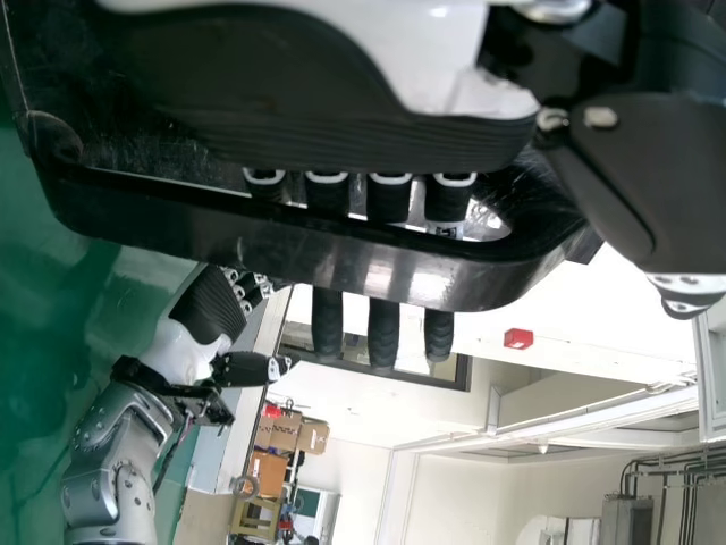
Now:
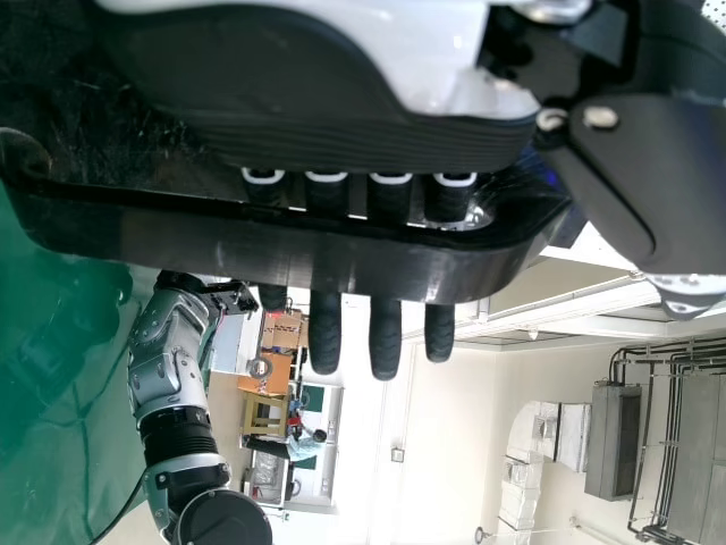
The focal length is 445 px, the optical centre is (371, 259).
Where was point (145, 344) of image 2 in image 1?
[86, 450]
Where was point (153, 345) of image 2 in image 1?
[95, 453]
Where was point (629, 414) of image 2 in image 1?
[640, 528]
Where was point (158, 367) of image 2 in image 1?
[93, 485]
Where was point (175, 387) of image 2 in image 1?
[112, 515]
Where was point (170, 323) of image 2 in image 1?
[119, 427]
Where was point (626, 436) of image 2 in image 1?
out of view
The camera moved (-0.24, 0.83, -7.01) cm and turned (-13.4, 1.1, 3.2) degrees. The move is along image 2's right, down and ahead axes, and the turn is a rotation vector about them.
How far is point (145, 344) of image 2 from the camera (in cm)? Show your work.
Match in image 1: (86, 450)
Lens distortion: too large to triangulate
Depth ≈ 32.6 cm
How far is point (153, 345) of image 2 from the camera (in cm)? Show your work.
Match in image 1: (95, 453)
Lens distortion: too large to triangulate
Depth ≈ 32.3 cm
